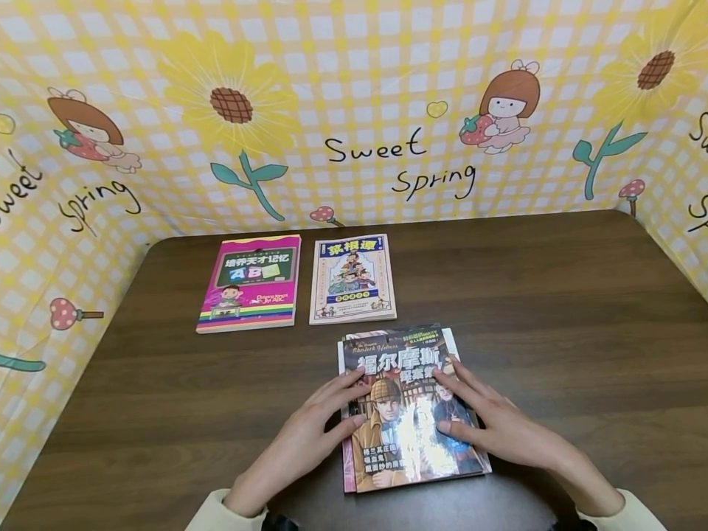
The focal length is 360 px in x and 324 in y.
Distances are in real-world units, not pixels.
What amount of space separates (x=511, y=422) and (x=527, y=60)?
1.735 feet

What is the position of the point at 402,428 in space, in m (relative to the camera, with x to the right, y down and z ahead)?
(0.058, 0.217, 0.429)

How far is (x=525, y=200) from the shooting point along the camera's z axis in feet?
2.318

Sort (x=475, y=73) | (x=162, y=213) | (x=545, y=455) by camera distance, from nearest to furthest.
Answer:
(x=545, y=455) → (x=475, y=73) → (x=162, y=213)

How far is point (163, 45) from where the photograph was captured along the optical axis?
46.6cm

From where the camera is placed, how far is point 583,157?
61.8 cm

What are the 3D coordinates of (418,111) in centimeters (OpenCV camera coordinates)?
(9.7, -25.5, 52.9)

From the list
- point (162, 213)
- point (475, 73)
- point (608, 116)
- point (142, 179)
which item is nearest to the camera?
point (475, 73)

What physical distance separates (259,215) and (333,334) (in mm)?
309

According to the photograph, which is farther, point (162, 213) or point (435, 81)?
point (162, 213)

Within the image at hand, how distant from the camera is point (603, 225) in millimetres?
712

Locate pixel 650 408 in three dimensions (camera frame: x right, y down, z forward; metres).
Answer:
(0.402, 0.215, 0.455)

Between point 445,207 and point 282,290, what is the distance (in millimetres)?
368

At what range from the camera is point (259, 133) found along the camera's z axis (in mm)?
560

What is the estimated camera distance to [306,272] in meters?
0.678

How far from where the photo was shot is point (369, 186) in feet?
2.141

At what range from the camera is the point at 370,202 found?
691 mm

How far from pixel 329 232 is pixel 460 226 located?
0.282 m

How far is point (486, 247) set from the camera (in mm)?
696

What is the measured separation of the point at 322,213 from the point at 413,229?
0.195 metres

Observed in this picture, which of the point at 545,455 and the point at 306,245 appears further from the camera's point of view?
the point at 306,245

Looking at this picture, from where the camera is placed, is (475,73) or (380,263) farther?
(380,263)

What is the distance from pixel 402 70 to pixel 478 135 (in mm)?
188
